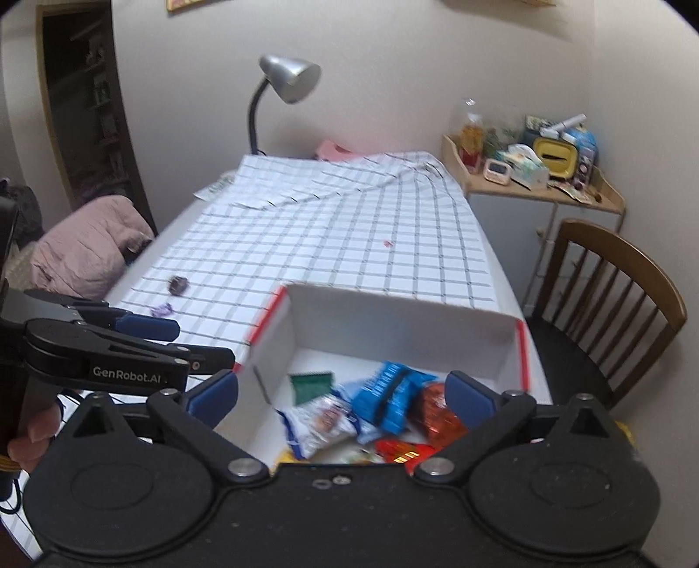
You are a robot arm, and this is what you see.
1. Seen from the camera, which is farther off, point column 586, row 350 or point column 209, row 256?
A) point column 586, row 350
B) point column 209, row 256
A
2. Next, the distance between point column 335, row 393 and point column 263, row 254.
A) 37 cm
B) 16 cm
C) 24 cm
A
3. Of the two, point column 393, row 290 and point column 263, row 254, which one is farther back?
A) point column 393, row 290
B) point column 263, row 254
B
4. Which is further off, point column 198, row 188 or point column 335, row 393?
A) point column 198, row 188
B) point column 335, row 393
A
